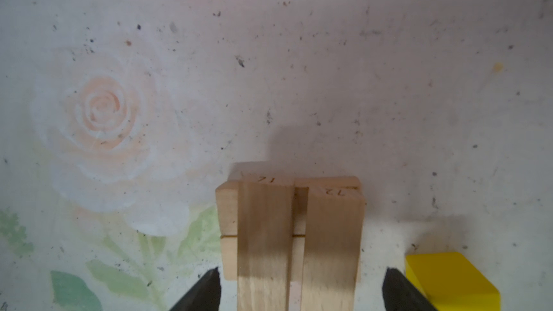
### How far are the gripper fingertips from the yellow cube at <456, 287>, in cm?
7.1

